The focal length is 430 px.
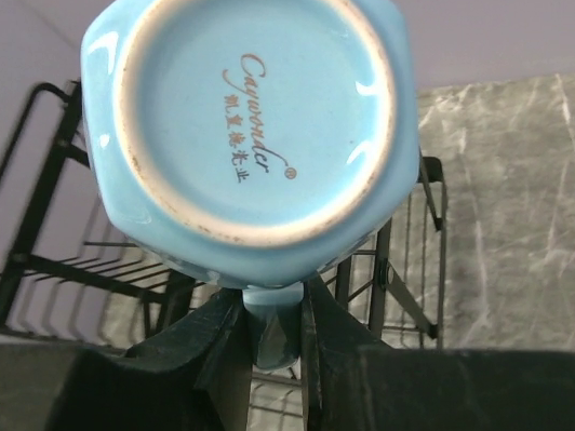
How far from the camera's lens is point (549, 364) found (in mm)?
32

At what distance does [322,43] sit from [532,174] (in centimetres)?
39.7

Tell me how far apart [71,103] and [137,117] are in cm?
29.7

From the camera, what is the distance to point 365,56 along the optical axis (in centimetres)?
8.7

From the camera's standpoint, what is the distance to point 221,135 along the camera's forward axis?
0.09 m

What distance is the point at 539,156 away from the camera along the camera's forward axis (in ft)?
1.36

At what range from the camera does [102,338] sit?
1.825ft

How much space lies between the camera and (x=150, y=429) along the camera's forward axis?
49mm

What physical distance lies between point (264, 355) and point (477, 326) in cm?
32.3

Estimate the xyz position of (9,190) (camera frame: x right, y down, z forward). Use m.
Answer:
(-0.317, -0.028, 0.485)

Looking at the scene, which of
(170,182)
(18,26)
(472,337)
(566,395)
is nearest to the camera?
(566,395)

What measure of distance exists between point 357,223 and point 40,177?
308 millimetres

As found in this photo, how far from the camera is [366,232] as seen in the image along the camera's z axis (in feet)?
0.29

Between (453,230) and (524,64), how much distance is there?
0.631 ft

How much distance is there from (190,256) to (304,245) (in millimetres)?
23

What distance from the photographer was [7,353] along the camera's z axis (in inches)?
1.33

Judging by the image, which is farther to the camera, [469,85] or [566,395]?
[469,85]

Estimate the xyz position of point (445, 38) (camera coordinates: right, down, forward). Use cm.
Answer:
(16.1, -18.1, 43.1)

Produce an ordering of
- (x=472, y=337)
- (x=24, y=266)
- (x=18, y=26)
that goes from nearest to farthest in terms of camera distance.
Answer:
(x=24, y=266)
(x=472, y=337)
(x=18, y=26)

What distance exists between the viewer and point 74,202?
0.56m

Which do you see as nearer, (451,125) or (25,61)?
(451,125)

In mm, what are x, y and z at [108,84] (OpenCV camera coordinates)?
(-34, -25, 82)

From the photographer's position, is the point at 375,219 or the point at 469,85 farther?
the point at 469,85
